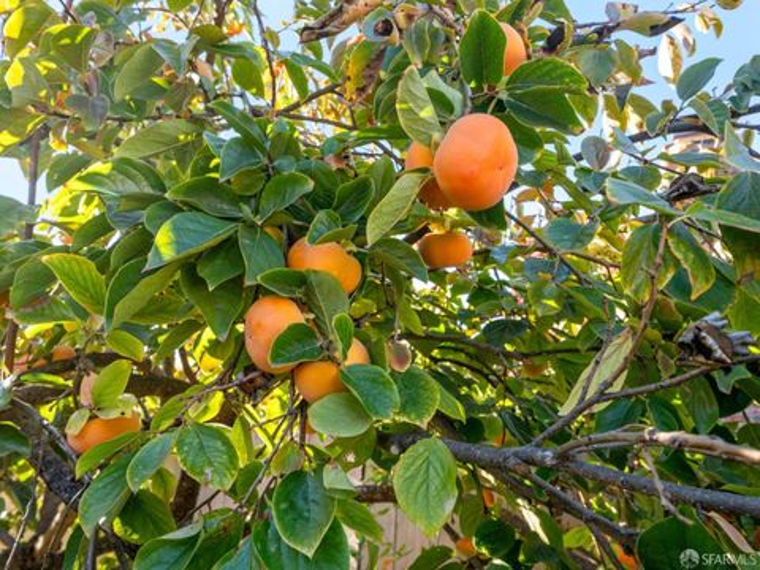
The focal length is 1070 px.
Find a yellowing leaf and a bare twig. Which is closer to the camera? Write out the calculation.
Yellowing leaf: pixel (602, 371), depth ≈ 112.0 cm
Bare twig: pixel (626, 360), depth ≈ 95.7 cm
Compare the depths: 95.7 < 112.0
Closer: bare twig
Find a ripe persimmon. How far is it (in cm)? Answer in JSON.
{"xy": [475, 162], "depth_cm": 101.1}
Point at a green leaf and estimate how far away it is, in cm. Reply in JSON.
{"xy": [119, 179], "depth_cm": 115.7}
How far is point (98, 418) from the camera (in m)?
1.289
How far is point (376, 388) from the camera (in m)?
0.981
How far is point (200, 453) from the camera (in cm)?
104.6
